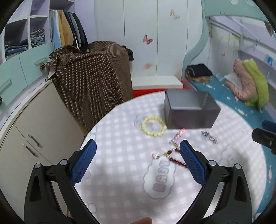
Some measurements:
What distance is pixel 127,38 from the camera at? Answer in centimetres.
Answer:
104.5 centimetres
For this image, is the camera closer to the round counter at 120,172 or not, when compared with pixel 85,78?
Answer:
yes
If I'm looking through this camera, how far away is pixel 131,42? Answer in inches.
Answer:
42.4 inches
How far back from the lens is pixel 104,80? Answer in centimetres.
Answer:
58.1 centimetres
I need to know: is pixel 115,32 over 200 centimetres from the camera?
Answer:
no
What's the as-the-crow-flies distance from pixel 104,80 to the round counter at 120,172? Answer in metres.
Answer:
0.522 metres
